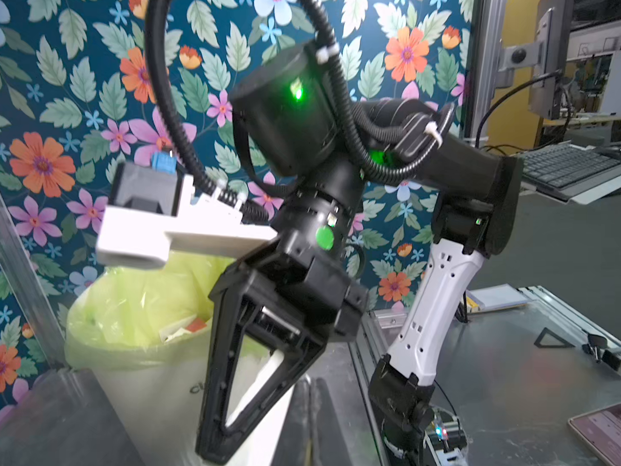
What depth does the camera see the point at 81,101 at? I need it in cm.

I'd estimate 55.4 cm.

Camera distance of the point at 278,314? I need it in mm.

164 mm, roughly.

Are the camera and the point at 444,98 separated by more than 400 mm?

yes

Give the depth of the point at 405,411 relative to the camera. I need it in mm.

About 396 mm.

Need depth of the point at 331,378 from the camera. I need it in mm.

616 mm, roughly.

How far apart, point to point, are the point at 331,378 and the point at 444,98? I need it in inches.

Estimated: 24.0 in.

